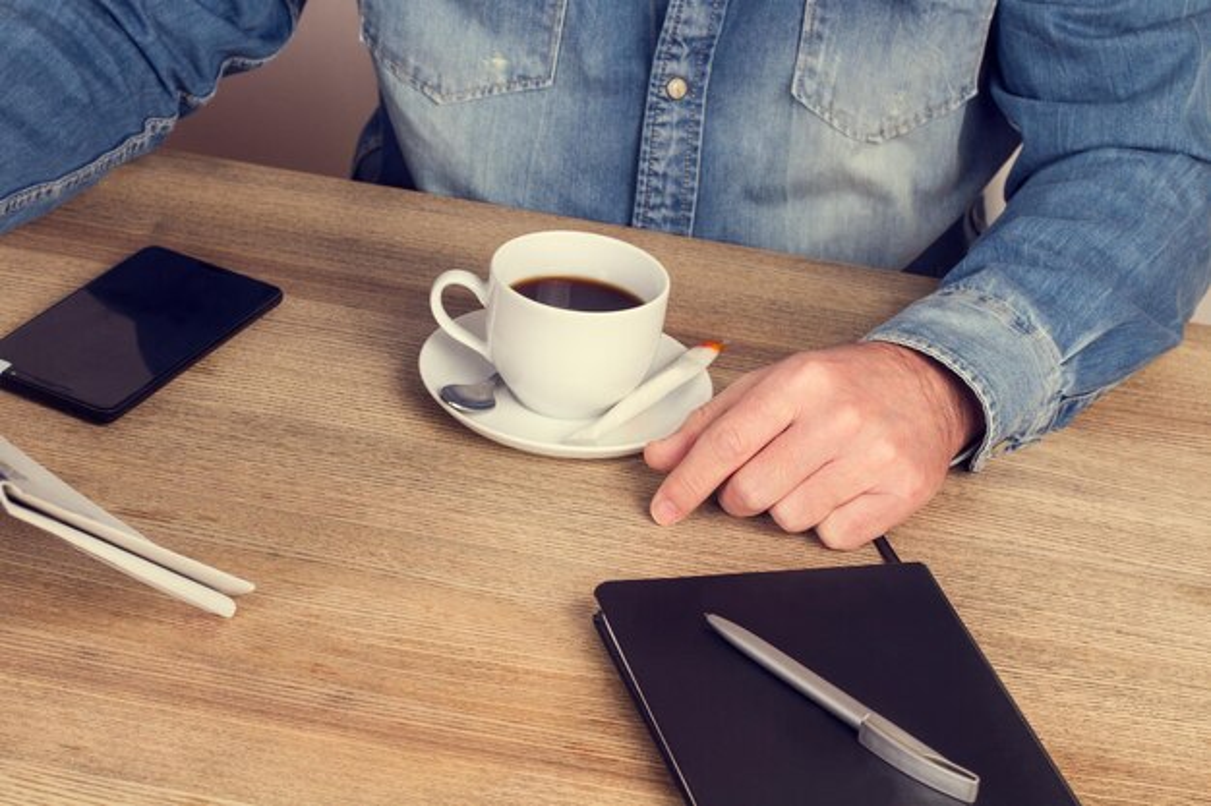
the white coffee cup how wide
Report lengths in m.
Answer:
0.088 metres.
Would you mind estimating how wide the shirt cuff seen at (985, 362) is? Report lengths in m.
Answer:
0.092 metres.
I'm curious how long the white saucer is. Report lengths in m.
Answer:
0.130 metres.
